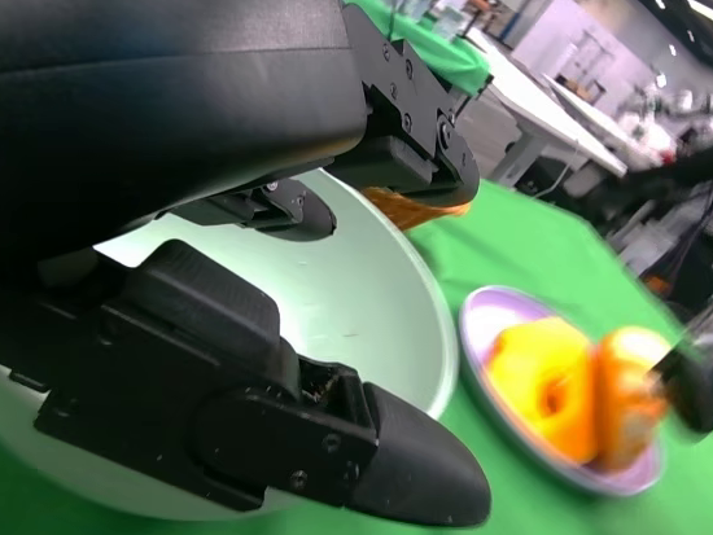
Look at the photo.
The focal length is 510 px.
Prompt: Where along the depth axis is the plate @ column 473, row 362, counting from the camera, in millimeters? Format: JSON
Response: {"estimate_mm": 357}

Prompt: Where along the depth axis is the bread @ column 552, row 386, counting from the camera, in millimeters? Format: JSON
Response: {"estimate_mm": 363}

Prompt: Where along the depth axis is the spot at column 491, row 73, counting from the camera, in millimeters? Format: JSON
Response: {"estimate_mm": 1097}

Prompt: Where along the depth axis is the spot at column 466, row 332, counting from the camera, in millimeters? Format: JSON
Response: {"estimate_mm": 378}

